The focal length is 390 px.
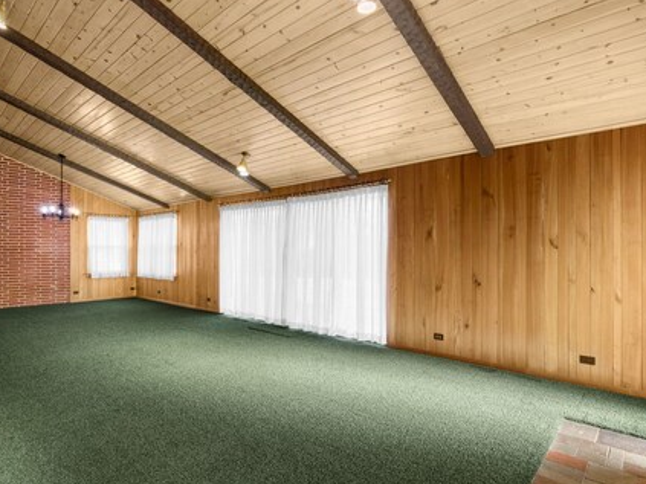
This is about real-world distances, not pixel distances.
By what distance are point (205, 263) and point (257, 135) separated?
150 inches

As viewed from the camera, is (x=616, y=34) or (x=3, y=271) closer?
(x=616, y=34)

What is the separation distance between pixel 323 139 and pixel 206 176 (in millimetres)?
2720

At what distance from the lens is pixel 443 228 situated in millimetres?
4580

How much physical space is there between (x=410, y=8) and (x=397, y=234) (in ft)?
9.23

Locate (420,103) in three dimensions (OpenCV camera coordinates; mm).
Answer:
(872, -1260, 3644)

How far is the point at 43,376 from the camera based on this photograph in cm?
354

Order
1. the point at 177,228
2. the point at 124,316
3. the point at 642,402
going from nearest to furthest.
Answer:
the point at 642,402, the point at 124,316, the point at 177,228

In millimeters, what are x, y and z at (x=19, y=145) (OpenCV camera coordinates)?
(-5434, -1711, 6749)

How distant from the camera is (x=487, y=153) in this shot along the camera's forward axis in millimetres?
4183

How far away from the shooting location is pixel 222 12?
2.96 m

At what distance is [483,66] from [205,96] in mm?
2646

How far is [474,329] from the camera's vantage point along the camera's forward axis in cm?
435

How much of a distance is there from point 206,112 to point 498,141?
3092 millimetres

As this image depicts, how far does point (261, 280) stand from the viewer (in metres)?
6.68

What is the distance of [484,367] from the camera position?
4.23 m

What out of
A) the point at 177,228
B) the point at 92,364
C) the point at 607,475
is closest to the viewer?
the point at 607,475

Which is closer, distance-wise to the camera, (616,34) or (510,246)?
(616,34)

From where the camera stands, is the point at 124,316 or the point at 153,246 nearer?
the point at 124,316

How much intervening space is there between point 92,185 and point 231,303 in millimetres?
4218

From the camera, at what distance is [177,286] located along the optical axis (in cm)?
833

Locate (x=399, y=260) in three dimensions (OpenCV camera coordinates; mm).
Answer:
(929, 230, 4965)

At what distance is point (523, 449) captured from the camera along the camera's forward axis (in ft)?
8.18
